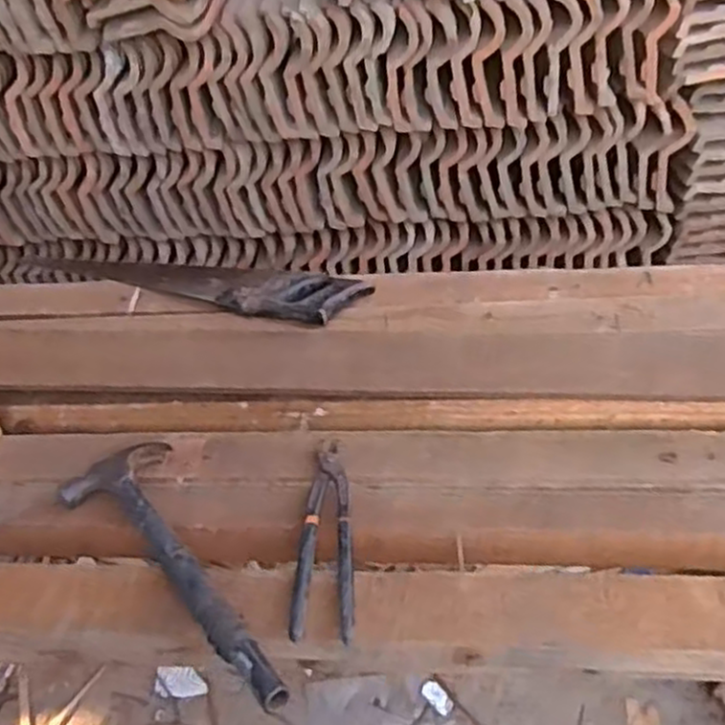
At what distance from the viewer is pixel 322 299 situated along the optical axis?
826mm

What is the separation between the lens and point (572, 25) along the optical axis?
1.311 metres

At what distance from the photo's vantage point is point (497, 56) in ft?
4.441

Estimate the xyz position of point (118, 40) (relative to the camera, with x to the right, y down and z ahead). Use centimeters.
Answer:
(-44.8, -59.0, 133.6)

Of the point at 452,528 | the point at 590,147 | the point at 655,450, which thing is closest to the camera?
the point at 452,528

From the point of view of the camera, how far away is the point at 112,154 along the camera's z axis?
1514 mm

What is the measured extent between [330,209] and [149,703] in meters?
1.021

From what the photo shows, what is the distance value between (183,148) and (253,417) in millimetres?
882

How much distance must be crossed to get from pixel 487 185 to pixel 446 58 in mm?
289

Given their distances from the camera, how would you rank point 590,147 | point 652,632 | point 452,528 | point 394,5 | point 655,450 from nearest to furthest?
point 652,632 → point 452,528 → point 655,450 → point 394,5 → point 590,147

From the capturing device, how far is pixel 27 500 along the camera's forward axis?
0.749 m

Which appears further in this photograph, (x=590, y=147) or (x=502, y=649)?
(x=590, y=147)

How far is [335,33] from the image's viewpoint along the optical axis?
4.388 ft

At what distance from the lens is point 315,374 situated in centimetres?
75.6

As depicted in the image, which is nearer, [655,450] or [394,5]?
[655,450]

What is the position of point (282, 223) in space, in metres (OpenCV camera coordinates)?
(-0.177, -0.303, 1.633)

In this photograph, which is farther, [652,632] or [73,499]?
[73,499]

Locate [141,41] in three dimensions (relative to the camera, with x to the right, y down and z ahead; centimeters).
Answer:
(-40.5, -58.7, 133.6)

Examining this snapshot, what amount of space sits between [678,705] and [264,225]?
118.1 centimetres

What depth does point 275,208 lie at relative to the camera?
5.238ft

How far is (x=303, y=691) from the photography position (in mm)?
1375

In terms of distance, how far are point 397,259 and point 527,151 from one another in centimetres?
35.2

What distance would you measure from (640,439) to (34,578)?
57.3 centimetres
